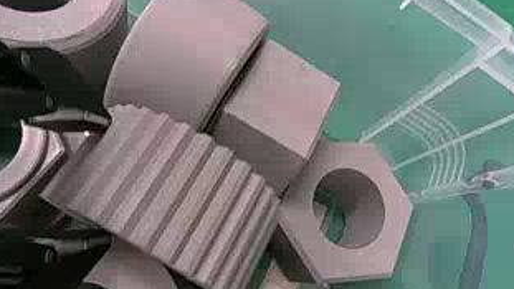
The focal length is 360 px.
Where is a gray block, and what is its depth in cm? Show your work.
Location: (278, 103)
Opposite edges: (233, 88), (314, 141)
Size in pixels = √((314 − 233)² + (141 − 88)²) = 97 px
Real size ≈ 4.7 cm
Distance = focal length × real size ÷ size in pixels = 360 × 4.7 ÷ 97 = 17.4 cm
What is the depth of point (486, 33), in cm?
16.7
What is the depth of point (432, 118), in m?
0.221
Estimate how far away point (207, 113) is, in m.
0.165
